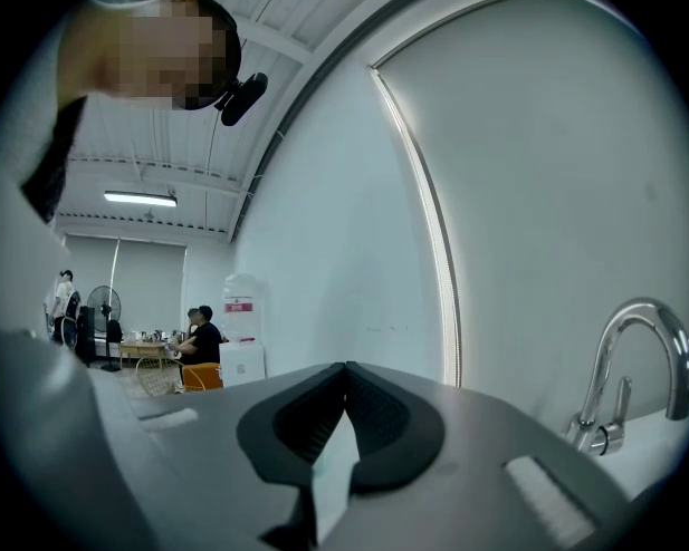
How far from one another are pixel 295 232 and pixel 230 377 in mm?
973

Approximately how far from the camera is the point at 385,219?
1.266 ft

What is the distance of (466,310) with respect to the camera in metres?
0.36

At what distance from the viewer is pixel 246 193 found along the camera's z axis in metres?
2.03

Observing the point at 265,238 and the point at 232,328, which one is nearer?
the point at 232,328

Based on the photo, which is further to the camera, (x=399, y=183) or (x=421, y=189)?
(x=421, y=189)

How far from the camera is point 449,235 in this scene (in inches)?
16.27

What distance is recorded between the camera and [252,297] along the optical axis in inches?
42.49

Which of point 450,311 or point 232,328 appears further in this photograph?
point 232,328

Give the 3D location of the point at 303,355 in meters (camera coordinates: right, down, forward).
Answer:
(-0.169, 0.324, 0.638)

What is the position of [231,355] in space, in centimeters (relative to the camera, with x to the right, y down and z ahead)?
(-70.4, 49.4, 88.1)

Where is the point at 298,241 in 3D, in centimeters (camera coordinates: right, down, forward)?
(-20.8, -15.5, 74.6)

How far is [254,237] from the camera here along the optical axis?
5.259 feet

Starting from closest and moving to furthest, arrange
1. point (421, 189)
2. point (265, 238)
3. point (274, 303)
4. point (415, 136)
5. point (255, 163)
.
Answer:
point (421, 189)
point (415, 136)
point (274, 303)
point (265, 238)
point (255, 163)

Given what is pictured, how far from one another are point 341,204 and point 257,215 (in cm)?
146.5

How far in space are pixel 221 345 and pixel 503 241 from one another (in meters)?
1.43

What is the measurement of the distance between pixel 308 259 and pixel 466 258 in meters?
0.53

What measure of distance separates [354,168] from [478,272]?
473 millimetres

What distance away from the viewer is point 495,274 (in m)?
0.32

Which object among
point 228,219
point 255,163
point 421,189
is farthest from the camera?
point 228,219

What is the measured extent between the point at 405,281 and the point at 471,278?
19.4cm

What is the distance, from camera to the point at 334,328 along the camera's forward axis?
49.8cm

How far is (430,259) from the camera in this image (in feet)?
1.17
